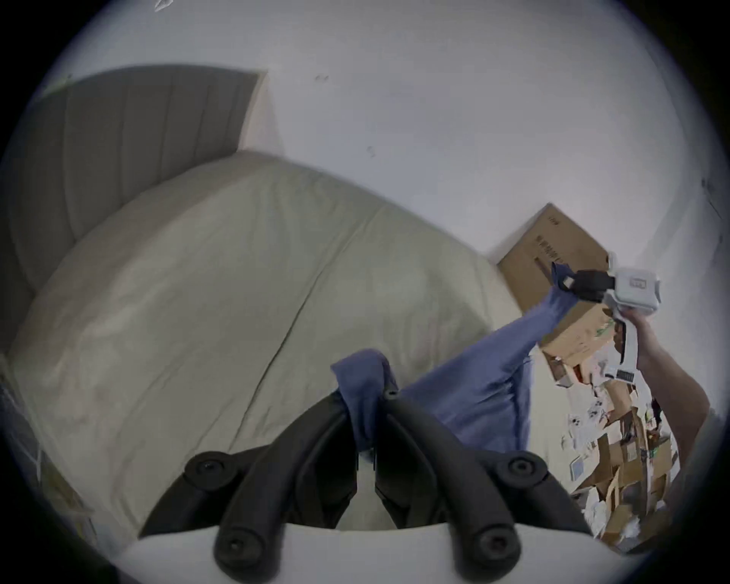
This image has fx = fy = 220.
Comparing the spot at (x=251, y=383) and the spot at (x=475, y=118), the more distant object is the spot at (x=475, y=118).
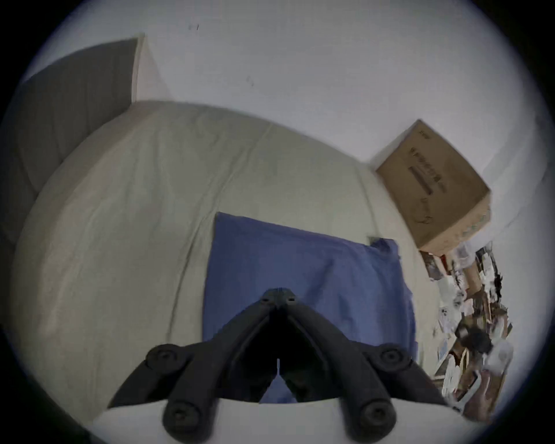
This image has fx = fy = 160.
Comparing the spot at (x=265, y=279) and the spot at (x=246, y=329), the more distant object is the spot at (x=265, y=279).
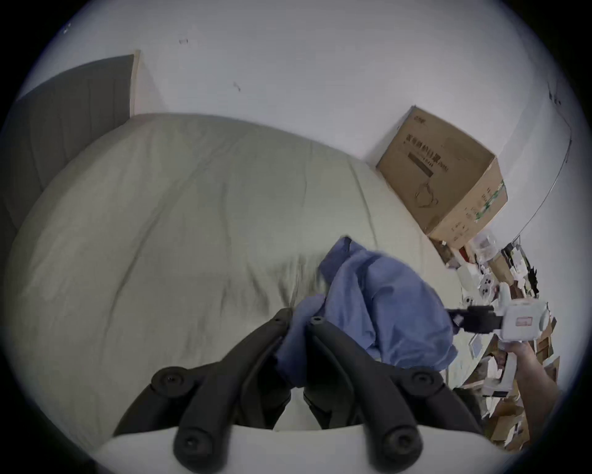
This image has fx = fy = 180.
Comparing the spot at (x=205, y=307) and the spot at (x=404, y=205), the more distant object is the spot at (x=404, y=205).
